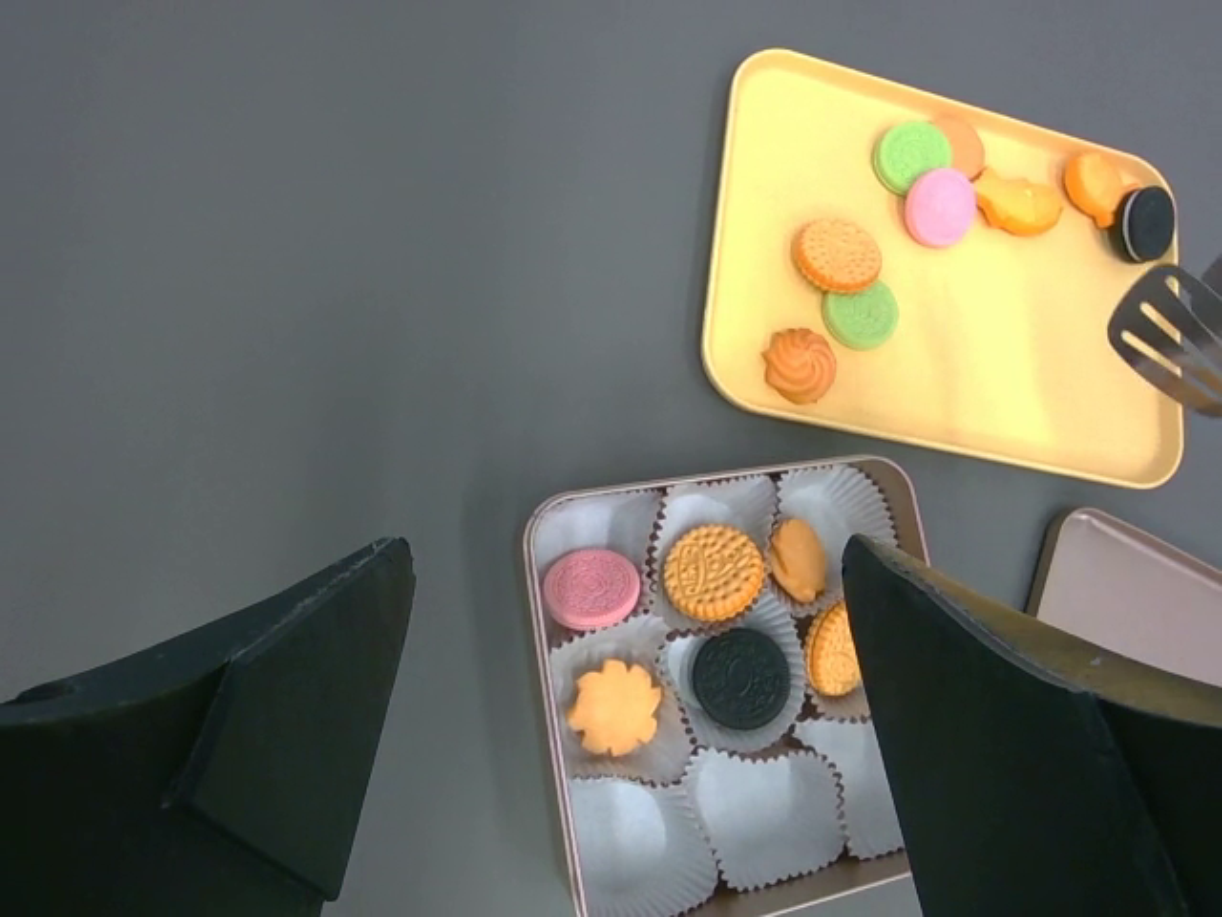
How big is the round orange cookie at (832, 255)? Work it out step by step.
Real size ≈ 5.1 cm
Edges: (793, 255), (881, 255)
Size in the image = 881 - 793 = 88 px
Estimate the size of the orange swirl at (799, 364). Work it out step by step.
Real size ≈ 3.9 cm
Edges: (768, 347), (832, 382)
Size in the image = √((832 - 768)² + (382 - 347)²) = 73 px
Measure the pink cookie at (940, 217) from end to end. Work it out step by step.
Real size ≈ 4.5 cm
Edges: (940, 169), (940, 247)
Size in the image = 247 - 169 = 78 px
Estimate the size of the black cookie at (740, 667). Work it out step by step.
Real size ≈ 4.5 cm
Edges: (740, 629), (740, 728)
Size in the image = 728 - 629 = 99 px
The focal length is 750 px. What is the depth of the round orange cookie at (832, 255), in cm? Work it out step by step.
Depth = focal length × real size / size in the image = 750 × 5.1 / 88 = 43.5 cm
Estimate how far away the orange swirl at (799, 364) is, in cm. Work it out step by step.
Depth = focal length × real size / size in the image = 750 × 3.9 / 73 = 40.1 cm
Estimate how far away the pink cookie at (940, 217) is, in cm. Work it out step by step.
Depth = focal length × real size / size in the image = 750 × 4.5 / 78 = 43.3 cm
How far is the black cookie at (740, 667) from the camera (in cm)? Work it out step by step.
Depth = focal length × real size / size in the image = 750 × 4.5 / 99 = 34.1 cm
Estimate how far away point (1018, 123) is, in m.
0.461
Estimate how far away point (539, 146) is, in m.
0.398
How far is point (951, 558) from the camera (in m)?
0.411
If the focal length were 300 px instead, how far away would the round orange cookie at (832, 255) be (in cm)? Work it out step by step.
Depth = focal length × real size / size in the image = 300 × 5.1 / 88 = 17.4 cm
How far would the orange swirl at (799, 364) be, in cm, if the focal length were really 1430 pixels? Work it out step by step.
Depth = focal length × real size / size in the image = 1430 × 3.9 / 73 = 76.4 cm
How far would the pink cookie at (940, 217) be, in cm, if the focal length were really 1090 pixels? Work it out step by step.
Depth = focal length × real size / size in the image = 1090 × 4.5 / 78 = 62.9 cm
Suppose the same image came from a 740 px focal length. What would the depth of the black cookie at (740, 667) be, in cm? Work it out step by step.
Depth = focal length × real size / size in the image = 740 × 4.5 / 99 = 33.6 cm
